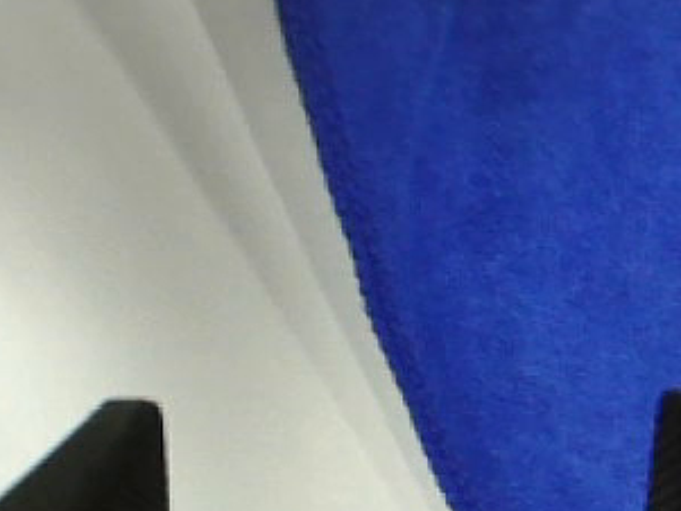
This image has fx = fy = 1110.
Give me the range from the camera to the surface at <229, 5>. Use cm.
Approx. 16.7 cm.
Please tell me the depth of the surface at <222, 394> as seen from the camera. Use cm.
Approx. 19.5 cm.
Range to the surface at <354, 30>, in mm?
Approx. 169 mm.
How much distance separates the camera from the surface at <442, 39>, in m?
Approx. 0.172 m.
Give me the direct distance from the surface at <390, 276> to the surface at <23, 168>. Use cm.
Approx. 6.1 cm.
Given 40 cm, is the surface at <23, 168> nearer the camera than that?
Yes.
